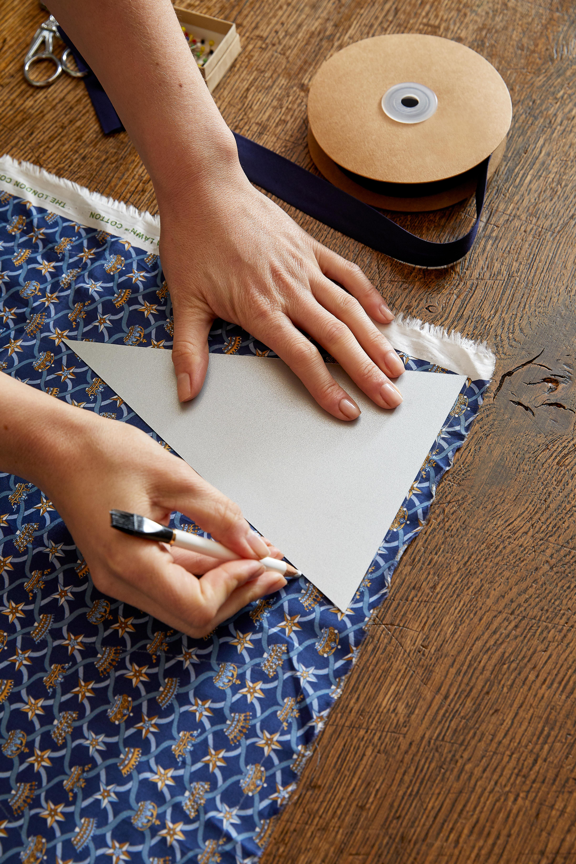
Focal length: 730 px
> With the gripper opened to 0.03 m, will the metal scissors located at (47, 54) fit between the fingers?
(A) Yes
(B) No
(B)
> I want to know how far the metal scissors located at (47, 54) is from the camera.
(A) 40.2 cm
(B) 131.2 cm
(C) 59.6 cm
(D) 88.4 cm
(C)
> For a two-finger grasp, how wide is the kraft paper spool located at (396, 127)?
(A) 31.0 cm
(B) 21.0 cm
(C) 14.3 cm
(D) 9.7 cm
(C)
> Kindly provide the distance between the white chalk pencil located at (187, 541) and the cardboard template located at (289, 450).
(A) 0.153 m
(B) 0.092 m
(B)
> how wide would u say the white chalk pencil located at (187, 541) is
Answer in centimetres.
0.8 cm.
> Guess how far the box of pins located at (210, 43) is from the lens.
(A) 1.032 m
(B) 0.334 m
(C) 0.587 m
(C)
